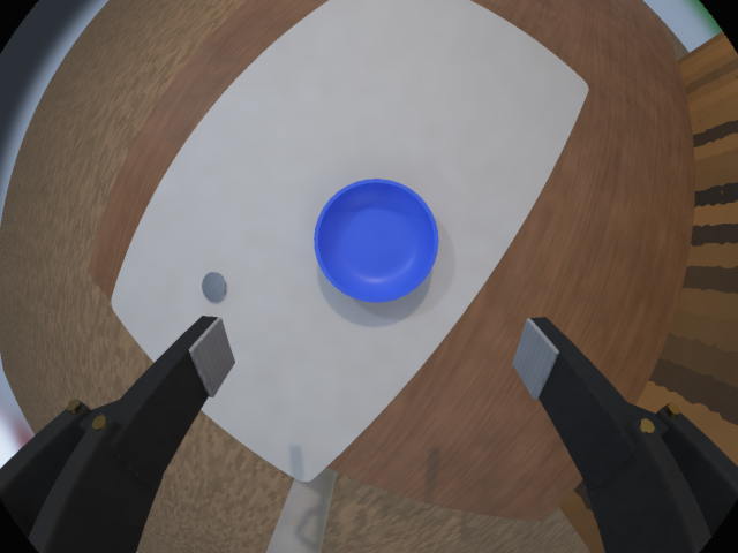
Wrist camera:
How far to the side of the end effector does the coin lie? left by 13.4cm
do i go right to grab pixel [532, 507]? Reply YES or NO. YES
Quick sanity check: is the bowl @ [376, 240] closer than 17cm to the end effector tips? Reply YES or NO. YES
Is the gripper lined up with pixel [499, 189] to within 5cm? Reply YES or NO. NO
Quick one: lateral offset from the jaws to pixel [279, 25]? left by 10.3cm
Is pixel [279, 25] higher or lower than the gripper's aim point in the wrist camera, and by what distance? up by 23.9cm
